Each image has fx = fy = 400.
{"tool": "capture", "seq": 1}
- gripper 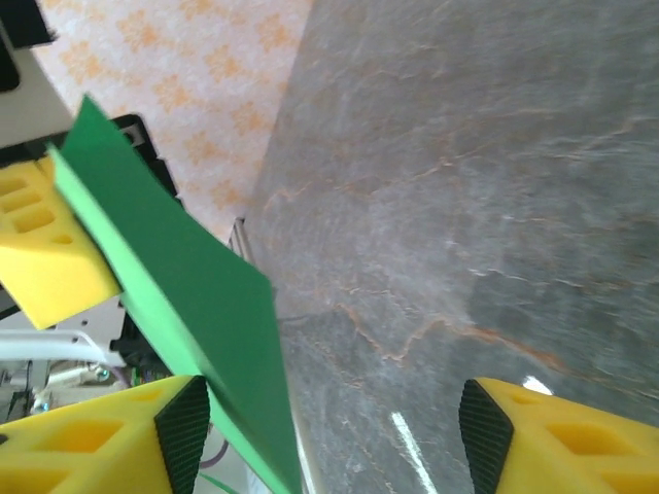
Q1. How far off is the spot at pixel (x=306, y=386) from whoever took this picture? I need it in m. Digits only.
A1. 0.352

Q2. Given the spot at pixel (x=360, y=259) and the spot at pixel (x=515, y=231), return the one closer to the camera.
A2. spot at pixel (x=515, y=231)

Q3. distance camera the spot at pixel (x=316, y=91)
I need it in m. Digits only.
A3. 0.486

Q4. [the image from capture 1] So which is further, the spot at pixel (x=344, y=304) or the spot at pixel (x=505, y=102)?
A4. spot at pixel (x=344, y=304)

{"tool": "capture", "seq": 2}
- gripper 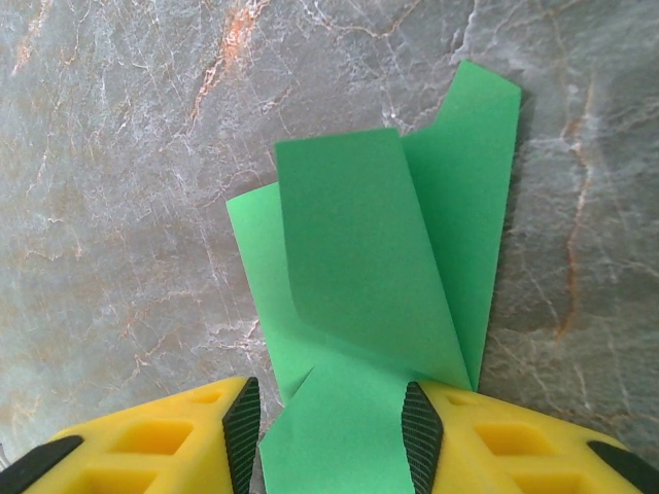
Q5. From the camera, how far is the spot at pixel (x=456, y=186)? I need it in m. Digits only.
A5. 0.075

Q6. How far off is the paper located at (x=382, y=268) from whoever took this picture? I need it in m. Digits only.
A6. 0.081

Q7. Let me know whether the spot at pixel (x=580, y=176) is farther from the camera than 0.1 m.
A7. no

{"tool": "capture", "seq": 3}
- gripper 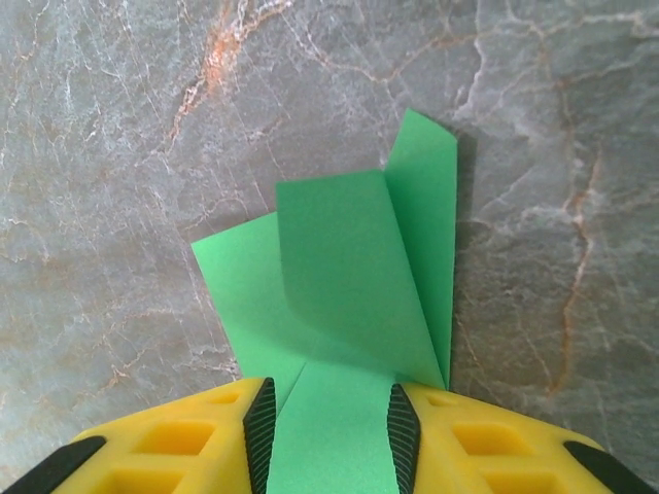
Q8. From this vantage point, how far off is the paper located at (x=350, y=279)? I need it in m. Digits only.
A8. 0.086

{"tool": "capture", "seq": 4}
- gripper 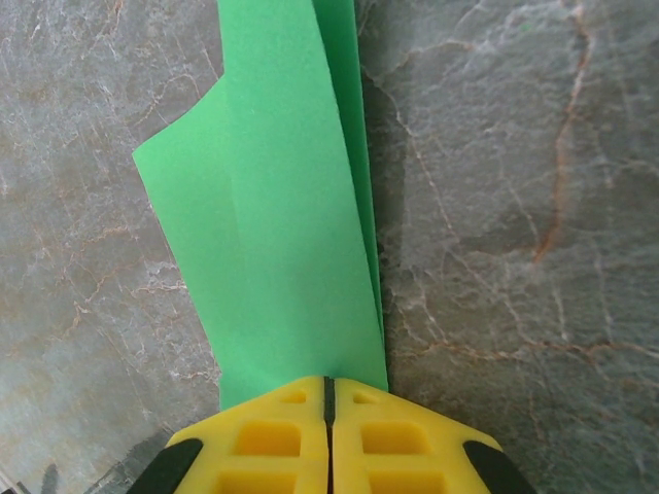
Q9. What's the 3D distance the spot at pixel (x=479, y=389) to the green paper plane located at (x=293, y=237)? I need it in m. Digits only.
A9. 0.045

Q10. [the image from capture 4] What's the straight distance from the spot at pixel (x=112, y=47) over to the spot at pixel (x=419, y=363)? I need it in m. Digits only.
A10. 0.110

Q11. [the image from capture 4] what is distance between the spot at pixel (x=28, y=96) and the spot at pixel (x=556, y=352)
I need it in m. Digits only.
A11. 0.179

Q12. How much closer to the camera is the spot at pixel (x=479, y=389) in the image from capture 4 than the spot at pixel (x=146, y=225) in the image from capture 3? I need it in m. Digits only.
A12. 0.064

